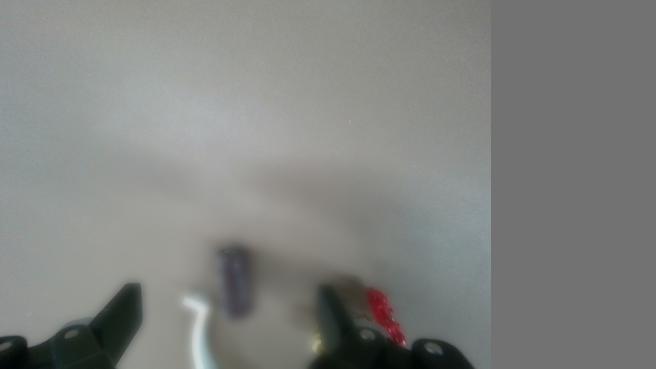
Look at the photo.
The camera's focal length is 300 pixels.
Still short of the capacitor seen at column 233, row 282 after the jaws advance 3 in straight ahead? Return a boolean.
true
